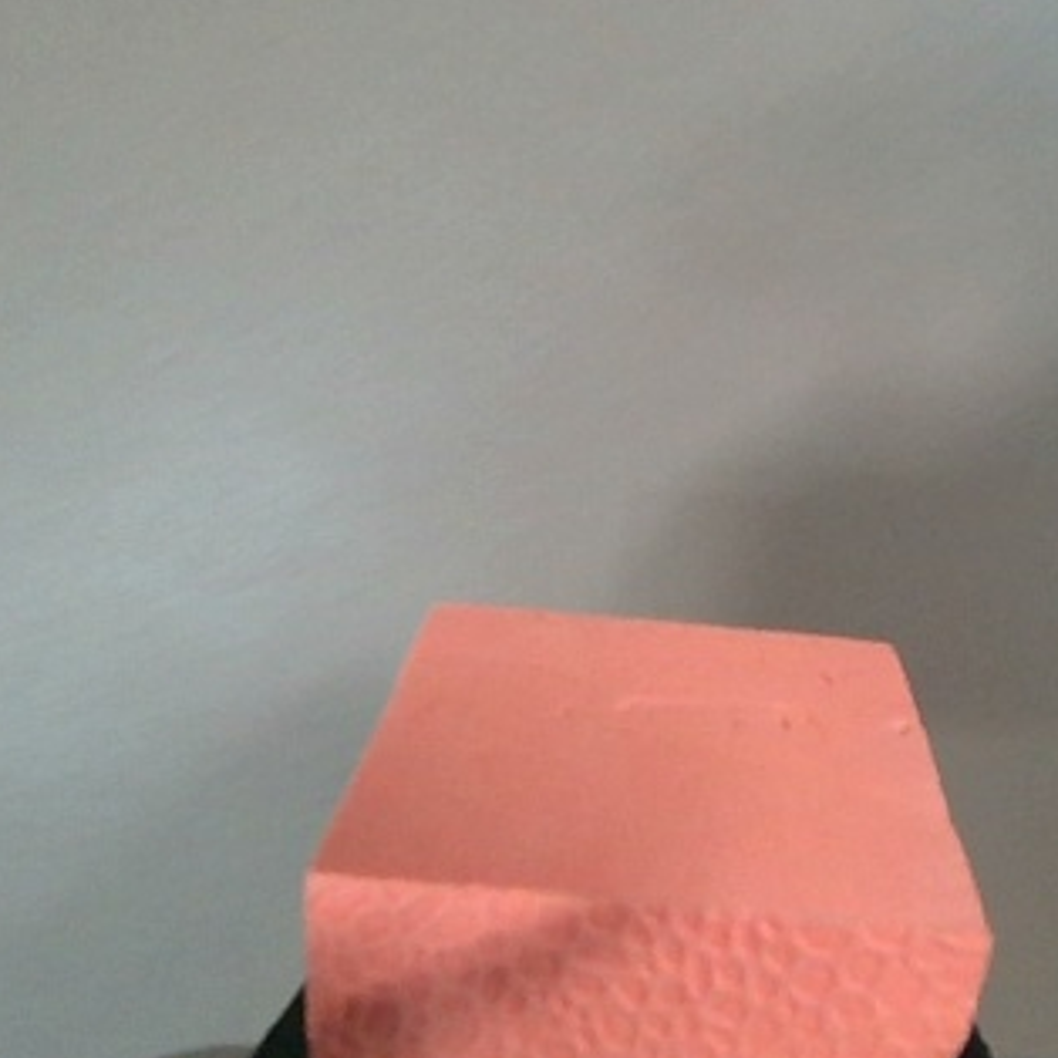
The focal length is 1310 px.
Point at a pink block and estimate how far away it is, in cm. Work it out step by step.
Pixel: (648, 928)
Edges: (311, 965), (985, 965)
Size in the image = 985 - 311 = 674 px
Real size ≈ 5.8 cm
Depth = focal length · real size / size in the image = 1310 · 5.8 / 674 = 11.3 cm
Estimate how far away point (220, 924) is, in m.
0.265
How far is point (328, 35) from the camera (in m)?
0.237
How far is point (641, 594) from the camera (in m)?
0.255
